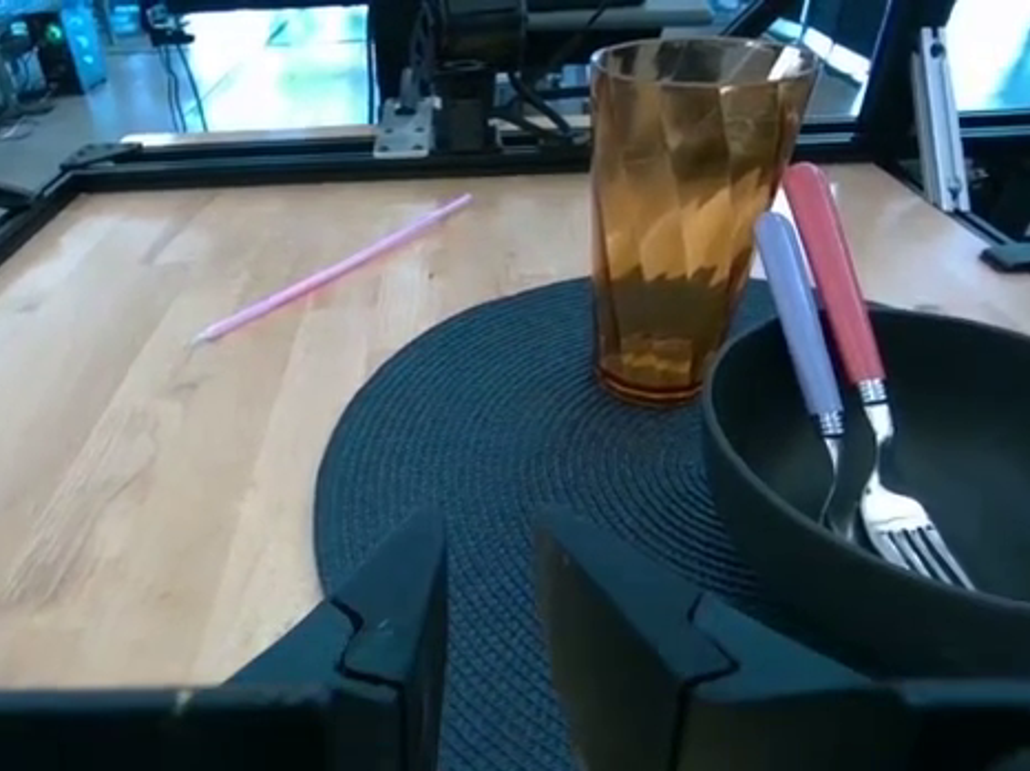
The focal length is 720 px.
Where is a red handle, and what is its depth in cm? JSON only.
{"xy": [843, 288], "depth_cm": 28.1}
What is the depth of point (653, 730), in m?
0.065
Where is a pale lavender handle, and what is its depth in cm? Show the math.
Location: (794, 299)
Edges: (769, 212), (828, 411)
Size in pixels = √((828 - 769)² + (411 - 212)²) = 208 px
Physical size ≈ 8.4 cm
Distance = focal length × physical size / size in pixels = 720 × 8.4 / 208 = 29.1 cm
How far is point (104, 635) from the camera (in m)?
0.278
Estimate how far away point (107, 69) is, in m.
4.825
